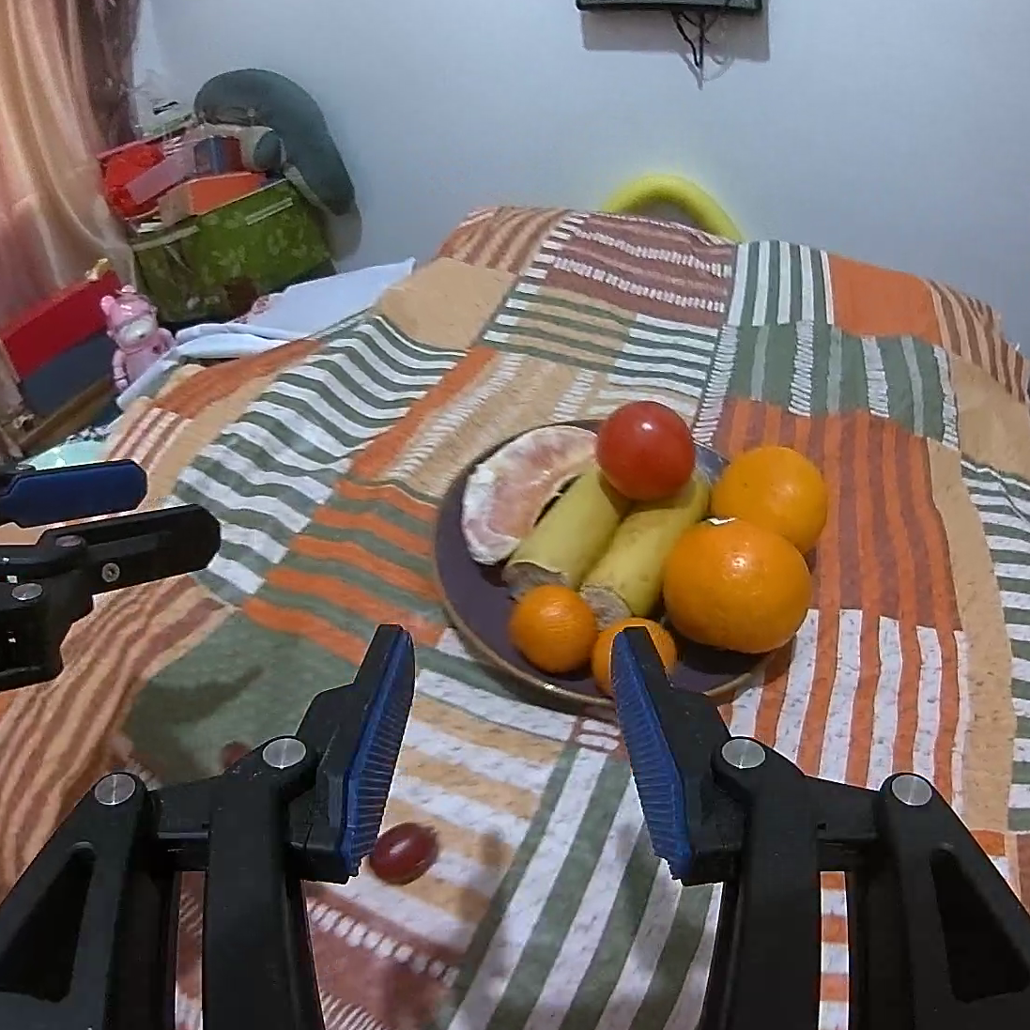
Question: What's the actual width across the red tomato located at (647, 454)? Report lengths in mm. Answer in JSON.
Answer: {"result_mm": 47}

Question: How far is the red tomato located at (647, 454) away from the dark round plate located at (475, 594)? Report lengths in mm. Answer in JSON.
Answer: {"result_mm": 103}

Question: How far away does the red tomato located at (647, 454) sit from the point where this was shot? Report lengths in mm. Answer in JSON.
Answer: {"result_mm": 262}

